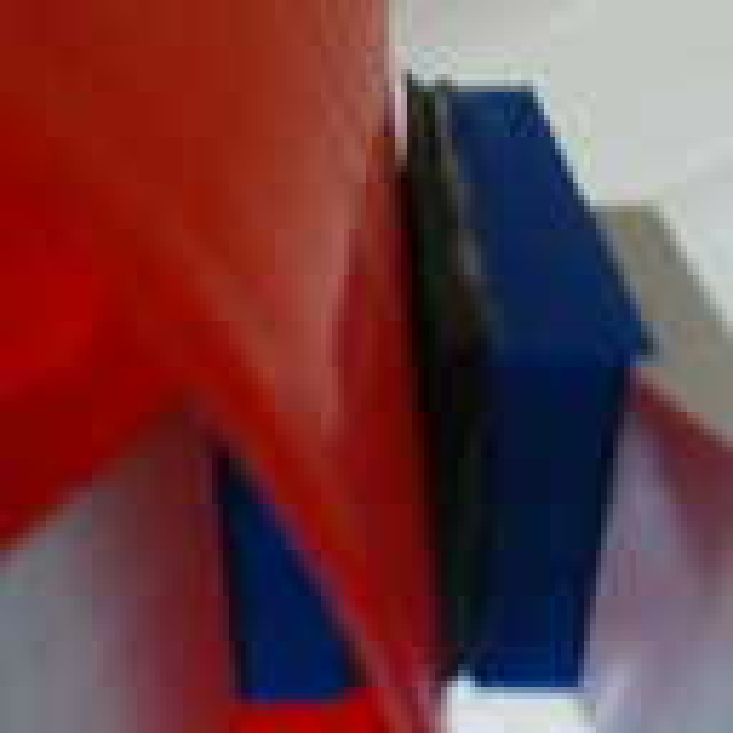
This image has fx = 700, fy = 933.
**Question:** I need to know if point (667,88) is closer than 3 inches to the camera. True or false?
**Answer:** false

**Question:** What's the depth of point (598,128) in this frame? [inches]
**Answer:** ~5.3 inches

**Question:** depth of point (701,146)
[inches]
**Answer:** ~5.4 inches

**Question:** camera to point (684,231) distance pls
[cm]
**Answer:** ~14.7 centimeters

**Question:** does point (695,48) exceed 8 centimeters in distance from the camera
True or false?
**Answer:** true

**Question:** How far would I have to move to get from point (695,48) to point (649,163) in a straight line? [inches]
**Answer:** ~0.7 inches

